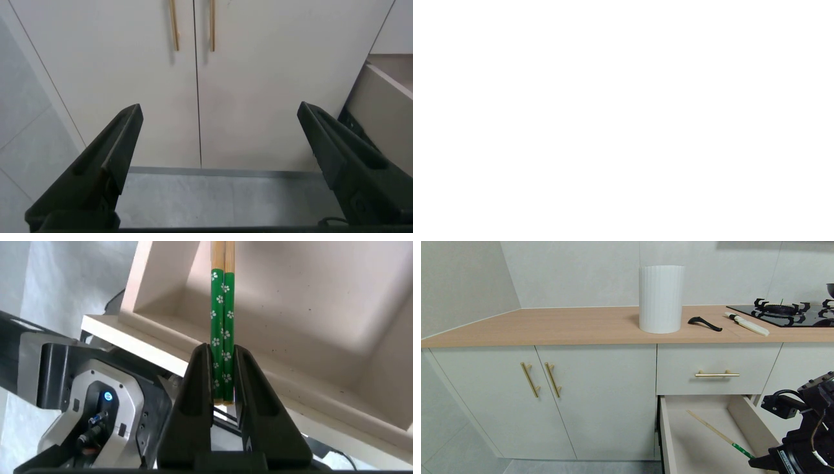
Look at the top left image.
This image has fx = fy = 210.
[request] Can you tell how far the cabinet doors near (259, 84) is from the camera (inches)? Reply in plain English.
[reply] The camera is separated from the cabinet doors near (259, 84) by 21.7 inches.
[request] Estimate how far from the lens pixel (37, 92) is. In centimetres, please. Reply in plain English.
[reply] From where the picture was taken, pixel (37, 92) is about 56.8 centimetres away.
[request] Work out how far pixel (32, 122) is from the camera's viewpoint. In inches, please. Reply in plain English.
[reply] The distance between the lens and pixel (32, 122) is 22.0 inches.
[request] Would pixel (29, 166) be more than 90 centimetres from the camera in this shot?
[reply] No.
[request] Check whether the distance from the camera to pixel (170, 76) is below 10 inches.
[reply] No.
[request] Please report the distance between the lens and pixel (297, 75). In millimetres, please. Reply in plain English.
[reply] Seen from the camera, pixel (297, 75) lies at a depth of 529 millimetres.
